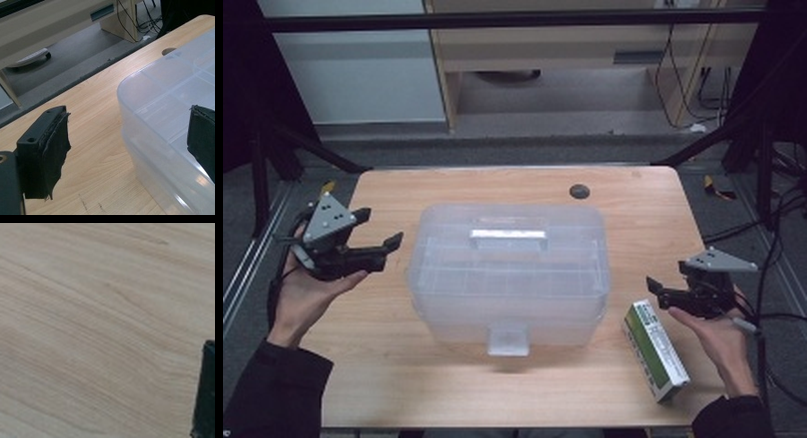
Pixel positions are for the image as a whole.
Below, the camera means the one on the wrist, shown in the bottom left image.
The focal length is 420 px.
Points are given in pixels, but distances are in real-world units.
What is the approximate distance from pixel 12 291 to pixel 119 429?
107mm

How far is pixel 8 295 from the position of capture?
249 millimetres

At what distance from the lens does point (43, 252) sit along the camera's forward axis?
0.278 metres

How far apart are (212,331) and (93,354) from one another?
0.241 feet

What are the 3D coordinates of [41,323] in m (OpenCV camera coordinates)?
(-0.039, -0.004, 0.240)

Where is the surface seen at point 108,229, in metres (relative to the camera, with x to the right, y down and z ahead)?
(-0.001, -0.072, 0.305)

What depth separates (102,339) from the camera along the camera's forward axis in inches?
9.48

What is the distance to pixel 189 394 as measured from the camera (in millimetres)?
228

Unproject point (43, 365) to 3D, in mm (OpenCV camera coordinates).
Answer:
(-35, 19, 222)

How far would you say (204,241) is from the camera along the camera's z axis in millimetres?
312

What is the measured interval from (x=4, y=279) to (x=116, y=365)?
89 mm

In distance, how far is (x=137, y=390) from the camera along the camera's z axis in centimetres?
22.3

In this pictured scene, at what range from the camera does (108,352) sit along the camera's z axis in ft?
0.773

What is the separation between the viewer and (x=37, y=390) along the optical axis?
8.32 inches

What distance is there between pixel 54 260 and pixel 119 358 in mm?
85

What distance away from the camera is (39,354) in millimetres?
226

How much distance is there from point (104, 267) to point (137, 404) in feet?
0.328
